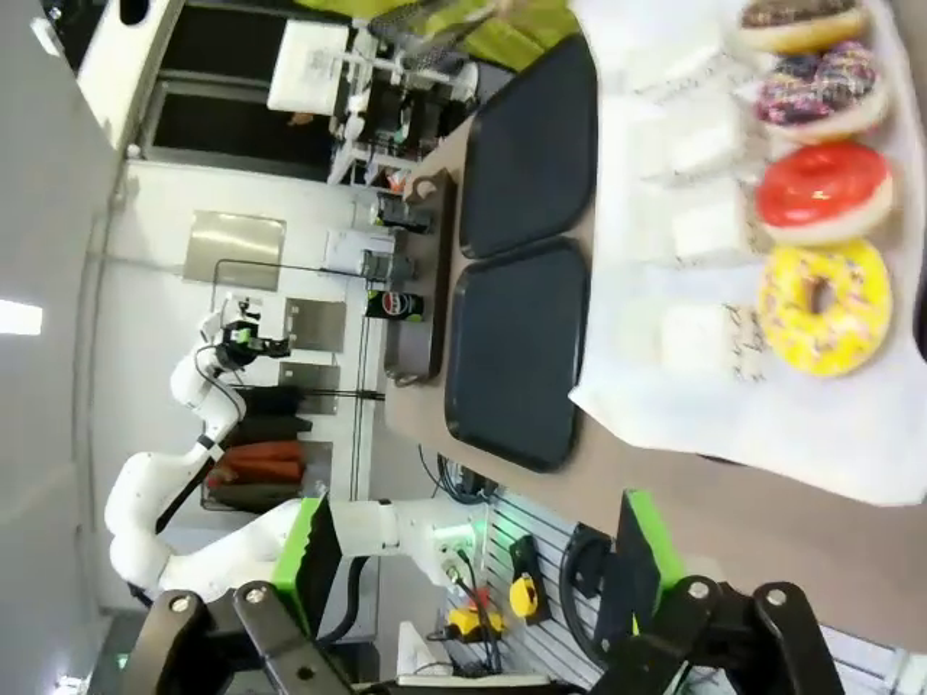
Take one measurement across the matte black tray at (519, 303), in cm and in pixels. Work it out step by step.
Physical span ≈ 26.2 cm
Edges: (505, 458), (525, 249)
Span in pixels = √((525 - 505)² + (458 - 249)²) = 210 px
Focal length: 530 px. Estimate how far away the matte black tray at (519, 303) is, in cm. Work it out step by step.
Depth = focal length × physical span / span in pixels = 530 × 26.2 / 210 = 66.1 cm
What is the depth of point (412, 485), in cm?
352.4
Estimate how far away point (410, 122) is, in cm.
291.2
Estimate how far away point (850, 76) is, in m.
0.209
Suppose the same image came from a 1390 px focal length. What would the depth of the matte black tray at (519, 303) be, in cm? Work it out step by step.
Depth = focal length × physical span / span in pixels = 1390 × 26.2 / 210 = 173.4 cm
